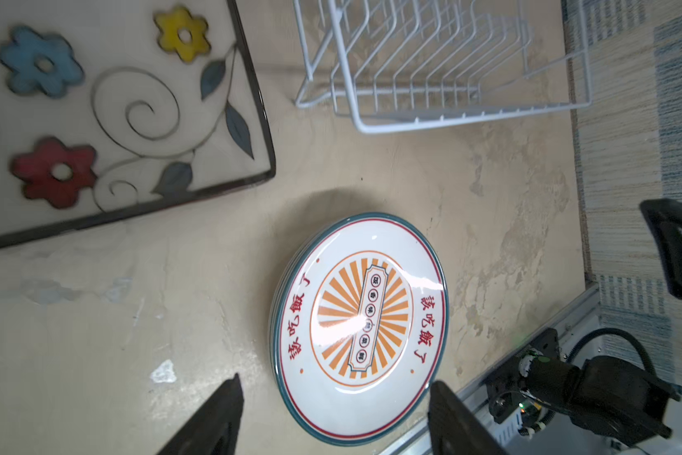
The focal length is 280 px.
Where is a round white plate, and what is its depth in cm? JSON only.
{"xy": [359, 311], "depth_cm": 27.7}
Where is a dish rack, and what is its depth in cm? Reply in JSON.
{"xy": [430, 64], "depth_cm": 34.2}
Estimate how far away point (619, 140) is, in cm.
52.7
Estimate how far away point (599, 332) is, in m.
0.490
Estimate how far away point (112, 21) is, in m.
0.165
